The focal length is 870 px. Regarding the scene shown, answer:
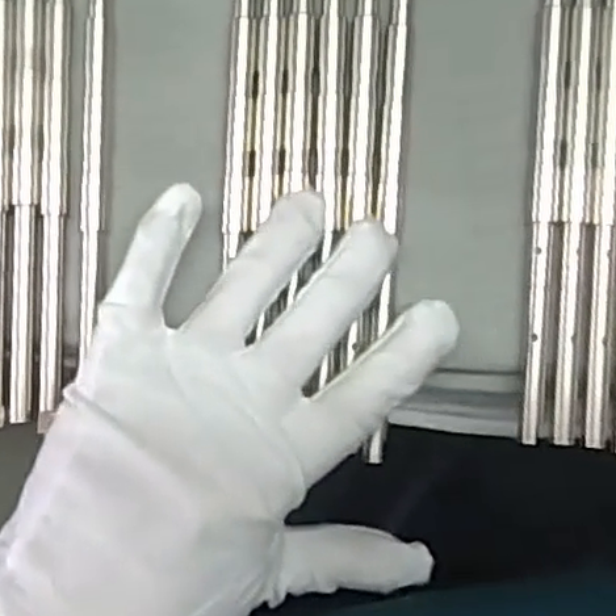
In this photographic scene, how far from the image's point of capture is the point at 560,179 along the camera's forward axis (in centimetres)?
29.7

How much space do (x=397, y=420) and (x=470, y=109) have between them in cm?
12.3

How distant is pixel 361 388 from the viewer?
27.9 cm

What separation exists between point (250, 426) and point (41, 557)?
2.78 inches

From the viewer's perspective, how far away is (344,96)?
29.4 centimetres

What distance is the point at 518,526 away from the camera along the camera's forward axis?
0.384 m

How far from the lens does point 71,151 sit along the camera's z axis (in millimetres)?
289

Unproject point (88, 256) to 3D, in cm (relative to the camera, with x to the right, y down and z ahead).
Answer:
(-7.5, -1.8, 29.0)

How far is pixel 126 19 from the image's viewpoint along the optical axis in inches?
11.45

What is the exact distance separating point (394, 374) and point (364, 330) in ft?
0.069

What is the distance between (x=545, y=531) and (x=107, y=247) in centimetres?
22.1

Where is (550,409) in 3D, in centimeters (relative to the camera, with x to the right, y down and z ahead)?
(7.9, 3.2, 30.0)

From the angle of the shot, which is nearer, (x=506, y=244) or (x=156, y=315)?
(x=156, y=315)

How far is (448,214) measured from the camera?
0.305 meters

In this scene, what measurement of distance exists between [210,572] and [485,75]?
0.186m

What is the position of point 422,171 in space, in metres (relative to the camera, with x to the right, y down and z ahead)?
(0.039, -0.048, 0.304)

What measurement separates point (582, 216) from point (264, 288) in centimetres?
10.9

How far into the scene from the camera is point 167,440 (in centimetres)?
25.9

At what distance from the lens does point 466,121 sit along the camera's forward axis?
1.000ft
